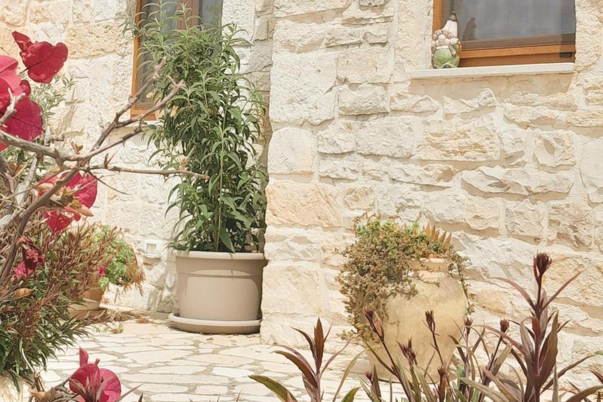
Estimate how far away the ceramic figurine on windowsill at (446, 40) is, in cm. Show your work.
Edge pixels: (451, 13), (451, 68)
Actual span ≈ 31.8 cm
Apparent span = 68 - 13 = 55 px
Focal length ≈ 960 px
Distance from the camera = focal length × actual span / apparent span = 960 × 31.8 / 55 = 555.1 cm
